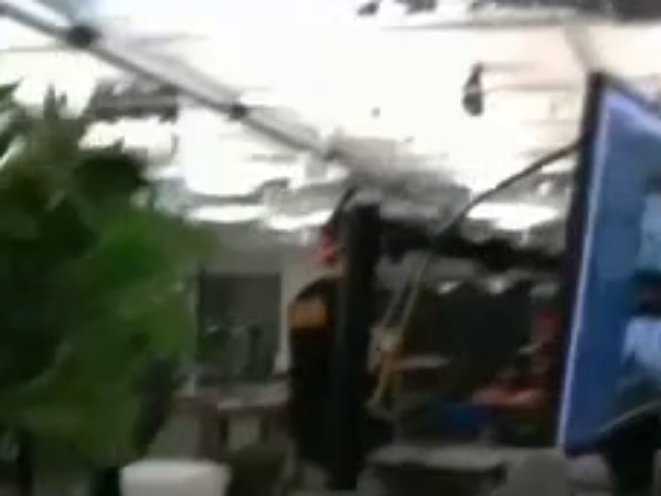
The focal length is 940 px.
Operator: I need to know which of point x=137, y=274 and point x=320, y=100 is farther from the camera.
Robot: Farther: point x=320, y=100
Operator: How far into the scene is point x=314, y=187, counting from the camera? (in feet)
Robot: Close to 17.7 ft.
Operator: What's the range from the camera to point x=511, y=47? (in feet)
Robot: Approximately 15.8 ft.
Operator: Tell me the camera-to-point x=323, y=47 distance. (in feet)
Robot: Somewhere near 16.6 ft.
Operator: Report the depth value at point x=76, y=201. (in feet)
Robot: Point x=76, y=201 sits about 1.4 ft away.
